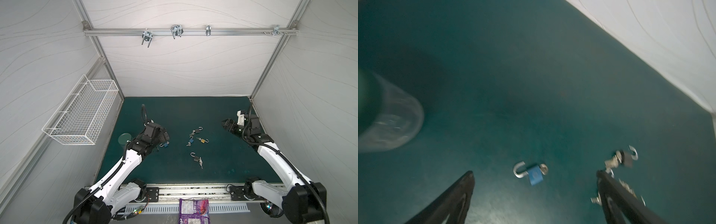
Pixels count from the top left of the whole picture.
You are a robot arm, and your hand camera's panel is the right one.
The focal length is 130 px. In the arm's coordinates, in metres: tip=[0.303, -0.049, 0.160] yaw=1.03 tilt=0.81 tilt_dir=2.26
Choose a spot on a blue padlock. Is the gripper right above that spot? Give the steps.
Blue padlock: pixel (535, 175)
Spot straight below the gripper: (505, 160)
Offset right in the picture ≈ 0.056 m
Offset up in the picture ≈ -0.025 m
Picture right, in the arm's axes = (cos(yaw), sin(yaw)) = (cos(1.03), sin(1.03)) = (0.515, 0.857)
Picture up, in the arm's axes = (-sin(yaw), cos(yaw)) = (-0.857, 0.515)
Move = offset right * picture right + offset up * picture up = 0.056 * (0.515, 0.857) + (-0.025) * (-0.857, 0.515) = (0.050, 0.035) m
Target = tip + move = (0.303, -0.049) + (0.050, 0.035) = (0.353, -0.014) m
Length of the move = sqrt(0.050^2 + 0.035^2) = 0.061 m
Lined up (within 0.02 m)? 0.061 >= 0.02, so no
